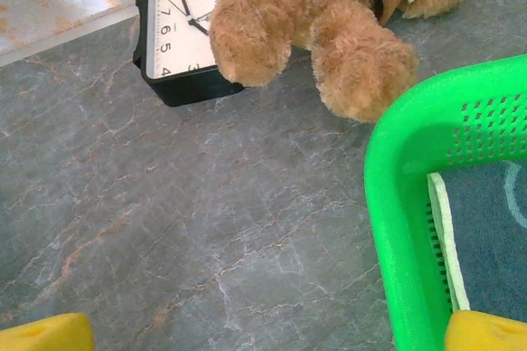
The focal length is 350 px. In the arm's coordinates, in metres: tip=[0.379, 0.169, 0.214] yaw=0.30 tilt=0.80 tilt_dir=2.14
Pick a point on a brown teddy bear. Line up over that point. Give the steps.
Brown teddy bear: at (363, 67)
Going straight down, the gripper lands at: (333, 315)
Gap right in the image ≈ 0.035 m
Gap up in the image ≈ 0.151 m
Image right, in the arm's axes = (cos(yaw), sin(yaw)) = (cos(0.30), sin(0.30)) = (0.955, 0.296)
Image up, in the arm's axes = (-sin(yaw), cos(yaw)) = (-0.296, 0.955)
Move = gap right × image right + gap up × image up = 0.035 × (0.955, 0.296) + 0.151 × (-0.296, 0.955) = (-0.011, 0.155) m
New position = tip + move = (0.379, 0.169) + (-0.011, 0.155) = (0.368, 0.324) m
Length of the move = √((-0.011)² + 0.155²) = 0.155 m
Already lined up (within 0.02 m)? 0.155 ≥ 0.02, so no
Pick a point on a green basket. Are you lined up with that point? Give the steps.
Green basket: at (485, 112)
Going straight down, the gripper lands at: (333, 315)
Gap right in the image ≈ 0.108 m
Gap up in the image ≈ 0.122 m
Image right, in the arm's axes = (cos(yaw), sin(yaw)) = (cos(0.30), sin(0.30)) = (0.955, 0.296)
Image up, in the arm's axes = (-sin(yaw), cos(yaw)) = (-0.296, 0.955)
Move = gap right × image right + gap up × image up = 0.108 × (0.955, 0.296) + 0.122 × (-0.296, 0.955) = (0.067, 0.148) m
New position = tip + move = (0.379, 0.169) + (0.067, 0.148) = (0.446, 0.317) m
Length of the move = √(0.067² + 0.148²) = 0.162 m
Lined up (within 0.02 m)? 0.162 ≥ 0.02, so no
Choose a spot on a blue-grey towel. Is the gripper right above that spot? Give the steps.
Blue-grey towel: at (492, 207)
Going straight down, the gripper lands at: (333, 315)
Gap right in the image ≈ 0.116 m
Gap up in the image ≈ 0.072 m
Image right, in the arm's axes = (cos(yaw), sin(yaw)) = (cos(0.30), sin(0.30)) = (0.955, 0.296)
Image up, in the arm's axes = (-sin(yaw), cos(yaw)) = (-0.296, 0.955)
Move = gap right × image right + gap up × image up = 0.116 × (0.955, 0.296) + 0.072 × (-0.296, 0.955) = (0.089, 0.103) m
New position = tip + move = (0.379, 0.169) + (0.089, 0.103) = (0.468, 0.272) m
Length of the move = √(0.089² + 0.103²) = 0.136 m
Lined up (within 0.02 m)? 0.136 ≥ 0.02, so no
